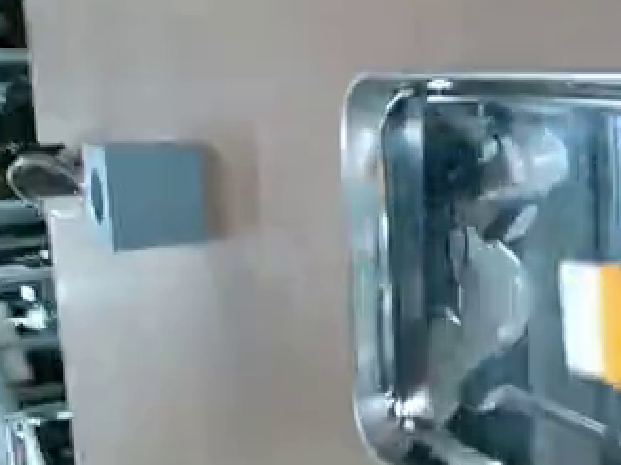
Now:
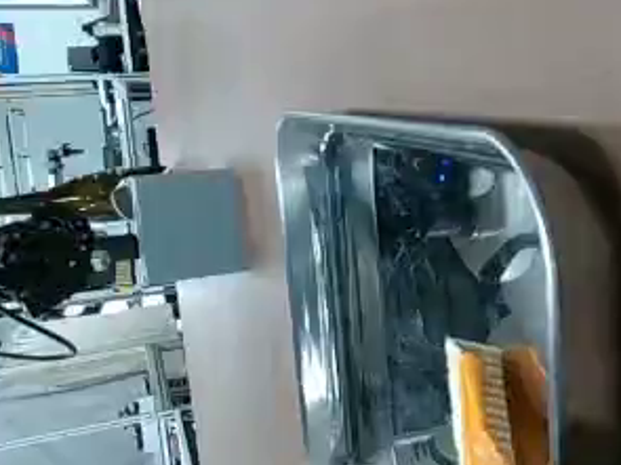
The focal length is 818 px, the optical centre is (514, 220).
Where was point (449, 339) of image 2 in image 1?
[570, 261]
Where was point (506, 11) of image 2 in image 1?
out of view
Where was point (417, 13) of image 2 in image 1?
out of view
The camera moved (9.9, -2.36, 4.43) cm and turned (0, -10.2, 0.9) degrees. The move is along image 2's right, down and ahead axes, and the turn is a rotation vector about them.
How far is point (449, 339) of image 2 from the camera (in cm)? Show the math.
Match in image 1: (570, 261)
Lens distortion: small
With the camera's turn undone = (570, 261) rotated by (0, 10.2, -0.9) degrees = (720, 260)
Disparity in x = 720 - 449 = 271 px
Pixels from centre = 720 - 514 = 206 px
Depth = (focal length × move right - pixels from centre × move ahead) / disparity = (818 × 9.9 - 206 × 4.43) / 271 = (8098.2 - 912.58) / 271 = 7185.62 / 271 = 26.5 cm
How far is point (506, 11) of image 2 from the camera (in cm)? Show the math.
Match in image 1: out of view, so can't triangulate
Depth by eye ≈ 20.8 cm
